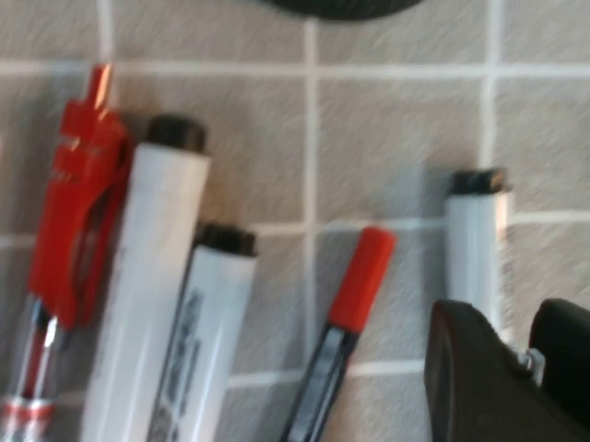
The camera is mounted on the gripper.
[request] Would you say pixel 265,223 lies more than 20 centimetres from where the camera is? Yes or no?
[reply] No
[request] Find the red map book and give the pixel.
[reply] I can't see the red map book here.
[request] Point to a white marker, then give the depth in centimetres.
[reply] 476,249, 14 centimetres
